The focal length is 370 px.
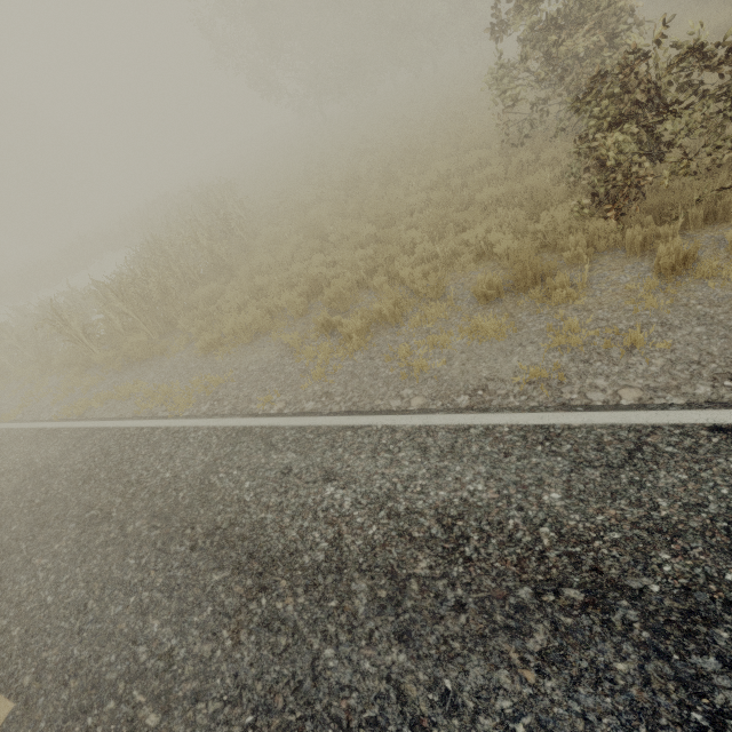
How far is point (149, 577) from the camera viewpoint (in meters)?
4.11

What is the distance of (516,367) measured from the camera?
186 inches

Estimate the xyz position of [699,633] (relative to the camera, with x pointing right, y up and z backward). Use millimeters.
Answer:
(2083, -1669, -2287)

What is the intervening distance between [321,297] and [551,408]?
517 cm

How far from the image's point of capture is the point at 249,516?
14.0ft

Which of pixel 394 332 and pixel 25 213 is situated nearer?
pixel 394 332

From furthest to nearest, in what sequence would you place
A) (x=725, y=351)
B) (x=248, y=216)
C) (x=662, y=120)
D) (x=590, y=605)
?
(x=248, y=216) → (x=662, y=120) → (x=725, y=351) → (x=590, y=605)

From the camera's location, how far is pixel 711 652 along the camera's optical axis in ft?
7.25

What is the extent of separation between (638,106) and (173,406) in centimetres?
918

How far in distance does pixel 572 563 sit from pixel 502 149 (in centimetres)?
1009

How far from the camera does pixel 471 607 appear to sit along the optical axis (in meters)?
2.81

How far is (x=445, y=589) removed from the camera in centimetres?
297

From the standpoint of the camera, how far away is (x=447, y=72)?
1073 inches

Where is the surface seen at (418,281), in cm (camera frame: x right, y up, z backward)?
(97, 157, -684)

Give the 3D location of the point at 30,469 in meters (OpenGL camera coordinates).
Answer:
(-6.44, -1.99, -7.02)

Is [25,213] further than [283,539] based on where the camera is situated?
Yes

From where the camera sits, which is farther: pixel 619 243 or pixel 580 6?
pixel 580 6

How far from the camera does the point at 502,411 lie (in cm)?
417

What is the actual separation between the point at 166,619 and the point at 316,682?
1821mm

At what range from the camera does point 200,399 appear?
23.0ft

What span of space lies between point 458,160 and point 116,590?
12.8 metres

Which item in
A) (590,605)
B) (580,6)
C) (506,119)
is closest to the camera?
(590,605)
